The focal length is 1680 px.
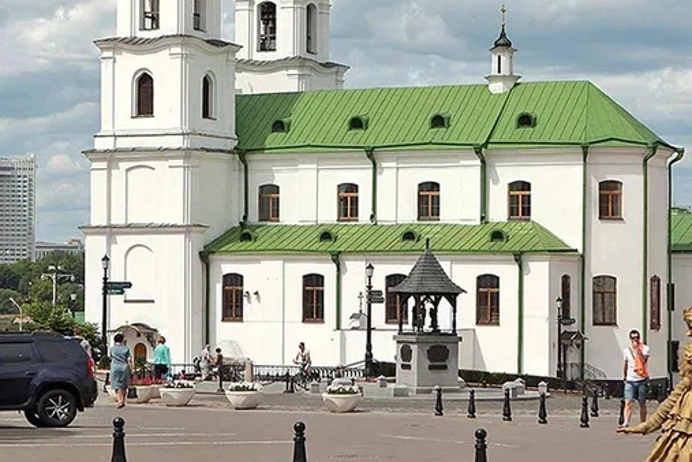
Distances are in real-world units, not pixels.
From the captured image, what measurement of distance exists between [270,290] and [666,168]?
55.4 ft

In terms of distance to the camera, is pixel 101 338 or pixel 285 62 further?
pixel 285 62

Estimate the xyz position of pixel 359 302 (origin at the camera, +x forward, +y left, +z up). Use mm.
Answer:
(66769, -545, -2851)

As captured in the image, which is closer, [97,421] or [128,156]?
[97,421]

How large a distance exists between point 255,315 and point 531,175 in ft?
41.8

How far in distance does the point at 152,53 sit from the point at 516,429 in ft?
132

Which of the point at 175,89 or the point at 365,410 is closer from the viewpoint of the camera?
the point at 365,410

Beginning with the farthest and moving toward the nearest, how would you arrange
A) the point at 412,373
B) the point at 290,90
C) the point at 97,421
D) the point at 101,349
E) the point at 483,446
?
the point at 290,90 > the point at 101,349 > the point at 412,373 > the point at 97,421 > the point at 483,446

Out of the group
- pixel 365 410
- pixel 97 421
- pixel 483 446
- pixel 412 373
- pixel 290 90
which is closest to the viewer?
pixel 483 446

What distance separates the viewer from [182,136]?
6984 centimetres

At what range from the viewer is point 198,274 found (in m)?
70.0

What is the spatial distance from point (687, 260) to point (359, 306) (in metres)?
14.9

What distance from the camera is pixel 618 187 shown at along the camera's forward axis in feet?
217

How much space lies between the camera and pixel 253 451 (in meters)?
25.8

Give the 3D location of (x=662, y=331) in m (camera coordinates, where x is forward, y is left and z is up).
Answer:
(67.31, -12.74, -4.03)

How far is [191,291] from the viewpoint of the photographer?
69.6m

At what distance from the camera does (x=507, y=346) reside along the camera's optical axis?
64.3 m

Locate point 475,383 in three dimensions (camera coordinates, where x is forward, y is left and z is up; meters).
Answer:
(61.46, -4.75, -5.57)

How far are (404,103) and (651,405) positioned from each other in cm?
2287

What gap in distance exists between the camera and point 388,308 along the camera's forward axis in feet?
217

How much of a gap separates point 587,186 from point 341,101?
12.8m

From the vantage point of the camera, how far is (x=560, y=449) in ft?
90.4

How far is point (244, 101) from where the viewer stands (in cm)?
7502
